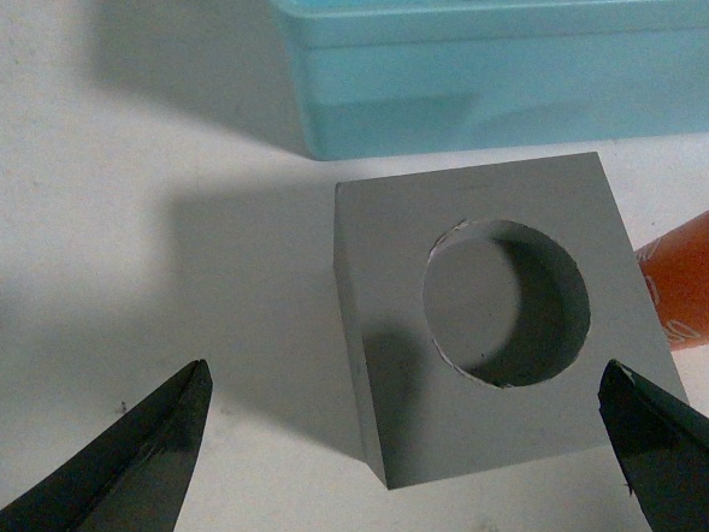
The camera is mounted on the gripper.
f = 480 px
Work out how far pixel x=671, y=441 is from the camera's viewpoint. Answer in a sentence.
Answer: I'd say 8.1 centimeters.
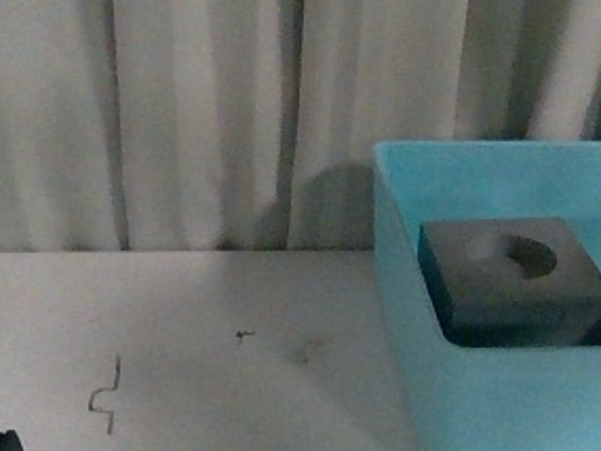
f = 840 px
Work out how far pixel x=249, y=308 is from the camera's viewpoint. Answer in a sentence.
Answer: I'd say 57.9 centimeters.
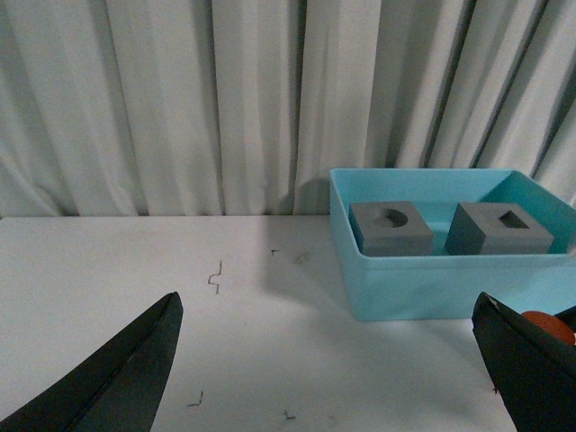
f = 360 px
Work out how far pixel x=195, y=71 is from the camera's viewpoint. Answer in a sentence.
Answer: I'd say 49.8 centimeters.
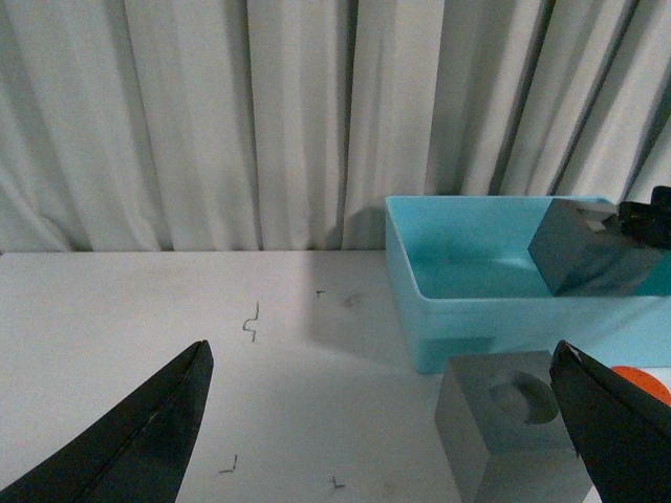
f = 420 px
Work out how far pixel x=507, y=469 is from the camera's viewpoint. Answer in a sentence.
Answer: I'd say 28.0 centimeters.
